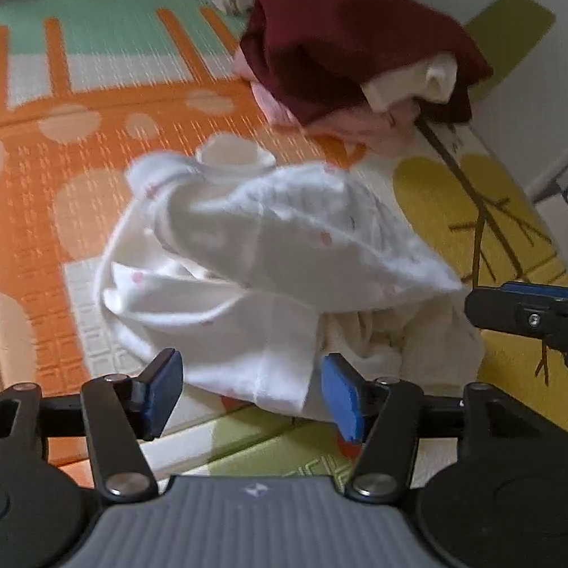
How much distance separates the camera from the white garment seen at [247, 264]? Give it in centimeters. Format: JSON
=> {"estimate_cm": 19.3}
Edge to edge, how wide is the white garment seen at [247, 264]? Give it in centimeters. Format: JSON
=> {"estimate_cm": 14.9}
